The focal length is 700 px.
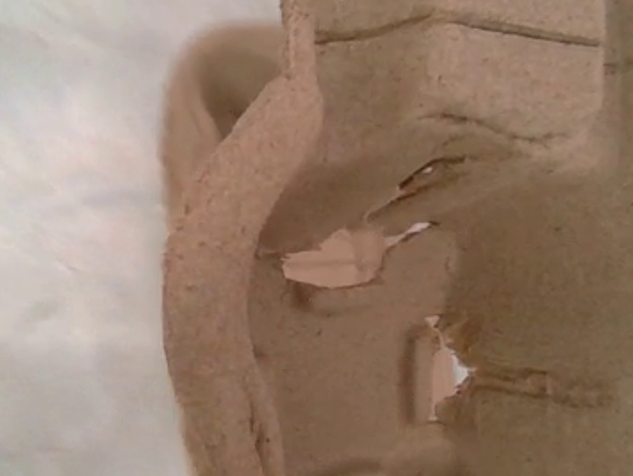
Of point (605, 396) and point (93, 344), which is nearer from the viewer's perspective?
point (605, 396)

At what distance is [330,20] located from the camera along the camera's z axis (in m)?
0.084

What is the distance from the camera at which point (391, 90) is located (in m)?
0.084

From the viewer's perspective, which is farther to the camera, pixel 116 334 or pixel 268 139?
pixel 116 334

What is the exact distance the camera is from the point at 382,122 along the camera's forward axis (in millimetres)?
85

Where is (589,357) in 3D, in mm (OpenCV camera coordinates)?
(45, 20, 120)

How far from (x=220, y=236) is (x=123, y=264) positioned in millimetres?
295

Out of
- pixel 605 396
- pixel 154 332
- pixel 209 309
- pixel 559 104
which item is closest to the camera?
pixel 209 309

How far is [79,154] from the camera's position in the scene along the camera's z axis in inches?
14.09

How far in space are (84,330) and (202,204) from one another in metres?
0.288

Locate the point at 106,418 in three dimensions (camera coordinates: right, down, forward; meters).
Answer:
(-0.101, 0.086, 0.321)

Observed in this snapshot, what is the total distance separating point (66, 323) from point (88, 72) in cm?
13.7

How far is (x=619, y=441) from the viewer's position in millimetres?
116

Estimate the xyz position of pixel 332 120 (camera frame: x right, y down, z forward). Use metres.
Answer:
(0.002, -0.014, 0.087)

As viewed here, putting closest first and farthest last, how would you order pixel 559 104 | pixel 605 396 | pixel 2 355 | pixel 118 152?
pixel 559 104 < pixel 605 396 < pixel 2 355 < pixel 118 152

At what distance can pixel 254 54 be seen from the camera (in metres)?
0.303

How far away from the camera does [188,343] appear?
64 mm

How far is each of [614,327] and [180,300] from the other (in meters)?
0.081

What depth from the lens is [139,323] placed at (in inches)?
13.38

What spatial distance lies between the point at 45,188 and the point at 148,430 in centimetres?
13.3

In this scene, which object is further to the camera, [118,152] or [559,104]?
[118,152]

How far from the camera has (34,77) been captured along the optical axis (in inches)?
14.31
